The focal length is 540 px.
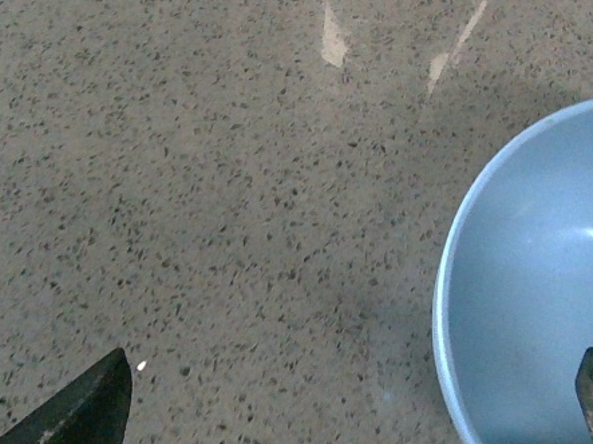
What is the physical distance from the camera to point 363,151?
205mm

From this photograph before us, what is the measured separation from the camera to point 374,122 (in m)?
0.210

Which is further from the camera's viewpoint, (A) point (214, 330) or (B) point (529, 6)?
(B) point (529, 6)

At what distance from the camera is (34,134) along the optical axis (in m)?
0.205

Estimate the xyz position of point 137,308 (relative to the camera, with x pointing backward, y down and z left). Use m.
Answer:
(-0.181, 0.030, 0.054)

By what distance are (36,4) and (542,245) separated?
0.223 metres

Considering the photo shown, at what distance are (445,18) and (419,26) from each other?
0.012 meters

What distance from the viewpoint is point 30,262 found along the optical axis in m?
0.186

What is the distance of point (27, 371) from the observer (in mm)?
173

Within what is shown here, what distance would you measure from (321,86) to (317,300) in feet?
0.285

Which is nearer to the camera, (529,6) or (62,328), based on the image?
(62,328)

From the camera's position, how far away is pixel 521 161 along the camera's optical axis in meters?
0.150

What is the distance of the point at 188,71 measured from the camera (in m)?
0.216

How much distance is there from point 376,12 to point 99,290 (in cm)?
15.8

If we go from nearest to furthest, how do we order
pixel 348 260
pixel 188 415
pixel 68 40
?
1. pixel 188 415
2. pixel 348 260
3. pixel 68 40

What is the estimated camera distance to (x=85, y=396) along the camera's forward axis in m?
0.082

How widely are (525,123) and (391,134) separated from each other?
0.054m

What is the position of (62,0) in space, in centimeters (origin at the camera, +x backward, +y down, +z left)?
(-22.8, -9.2, 9.8)

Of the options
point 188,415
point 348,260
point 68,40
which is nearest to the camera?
point 188,415

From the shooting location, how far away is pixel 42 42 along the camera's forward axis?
221mm

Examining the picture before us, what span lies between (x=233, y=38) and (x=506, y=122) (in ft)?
0.376

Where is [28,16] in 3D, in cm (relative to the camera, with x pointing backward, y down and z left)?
(-22.5, -8.5, 11.1)

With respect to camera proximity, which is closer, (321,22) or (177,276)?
(177,276)
